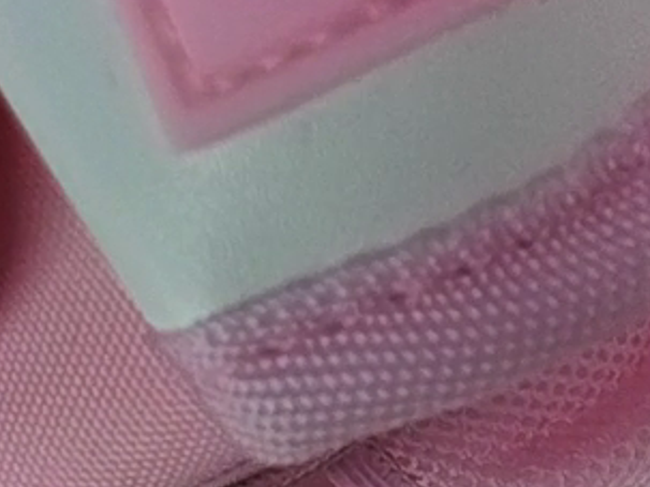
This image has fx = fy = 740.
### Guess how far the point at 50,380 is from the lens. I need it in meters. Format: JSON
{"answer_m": 0.074}

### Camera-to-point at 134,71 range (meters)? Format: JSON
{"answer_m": 0.052}

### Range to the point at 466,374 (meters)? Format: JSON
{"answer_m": 0.056}

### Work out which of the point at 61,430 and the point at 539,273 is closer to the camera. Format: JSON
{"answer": "point at 539,273"}

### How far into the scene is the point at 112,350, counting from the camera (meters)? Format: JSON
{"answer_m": 0.071}

